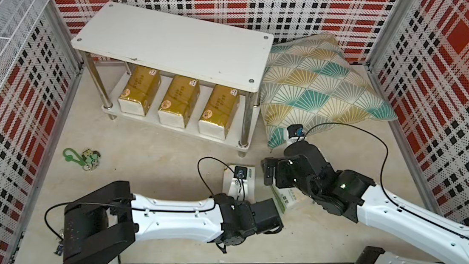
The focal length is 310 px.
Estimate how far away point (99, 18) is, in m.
0.88
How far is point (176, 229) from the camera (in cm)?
49.0
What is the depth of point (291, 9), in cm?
111.9
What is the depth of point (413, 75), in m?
1.04
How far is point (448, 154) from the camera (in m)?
0.88
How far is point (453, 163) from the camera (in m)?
0.87
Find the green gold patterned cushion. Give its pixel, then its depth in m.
(309, 82), 0.953 m
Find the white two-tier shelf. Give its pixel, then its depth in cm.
(200, 79), 73.9 cm
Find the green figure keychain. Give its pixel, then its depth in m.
(89, 160), 0.954 m
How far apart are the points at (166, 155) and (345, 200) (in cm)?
57.1
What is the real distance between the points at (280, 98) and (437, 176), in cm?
52.2
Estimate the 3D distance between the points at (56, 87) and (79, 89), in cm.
7.8
